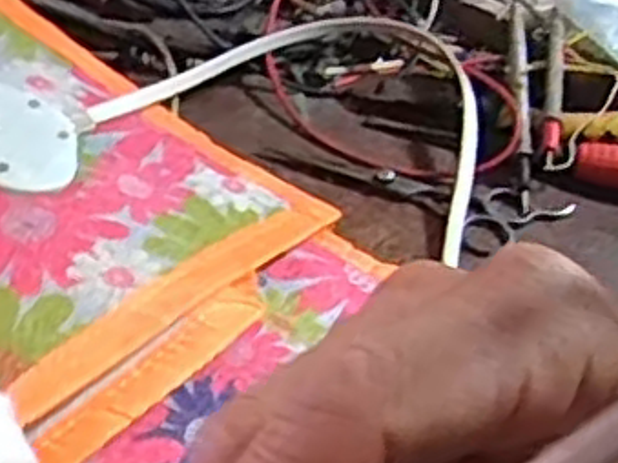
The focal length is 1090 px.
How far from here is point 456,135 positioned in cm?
58.3

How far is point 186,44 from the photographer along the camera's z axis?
607mm

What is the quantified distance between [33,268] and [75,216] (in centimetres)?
3.5

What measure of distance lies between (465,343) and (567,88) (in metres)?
0.448

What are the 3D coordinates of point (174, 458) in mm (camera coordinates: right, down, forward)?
(-49, 83, 403)

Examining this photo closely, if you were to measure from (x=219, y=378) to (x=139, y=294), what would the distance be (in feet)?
0.150

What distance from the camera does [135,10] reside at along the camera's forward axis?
627 millimetres

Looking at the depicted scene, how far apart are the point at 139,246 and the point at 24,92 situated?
114 millimetres

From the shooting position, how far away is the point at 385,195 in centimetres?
55.0

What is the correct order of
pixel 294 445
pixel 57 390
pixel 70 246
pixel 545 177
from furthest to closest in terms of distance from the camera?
pixel 545 177, pixel 70 246, pixel 57 390, pixel 294 445

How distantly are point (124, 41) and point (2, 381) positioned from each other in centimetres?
27.2

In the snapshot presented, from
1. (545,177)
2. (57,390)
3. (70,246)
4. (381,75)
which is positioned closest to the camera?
(57,390)

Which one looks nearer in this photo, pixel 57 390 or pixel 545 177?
pixel 57 390

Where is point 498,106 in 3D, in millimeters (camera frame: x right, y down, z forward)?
(102, -68, 582)

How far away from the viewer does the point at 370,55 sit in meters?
0.633

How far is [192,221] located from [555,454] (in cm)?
32.4

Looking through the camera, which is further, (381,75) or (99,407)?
(381,75)

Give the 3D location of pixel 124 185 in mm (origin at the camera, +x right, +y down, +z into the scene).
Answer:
(-82, -21, 491)

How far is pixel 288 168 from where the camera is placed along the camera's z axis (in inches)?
21.89

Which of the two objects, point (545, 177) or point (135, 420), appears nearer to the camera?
point (135, 420)

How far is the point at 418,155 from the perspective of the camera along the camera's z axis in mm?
572

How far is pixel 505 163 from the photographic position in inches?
22.20

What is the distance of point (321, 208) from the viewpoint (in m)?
0.523
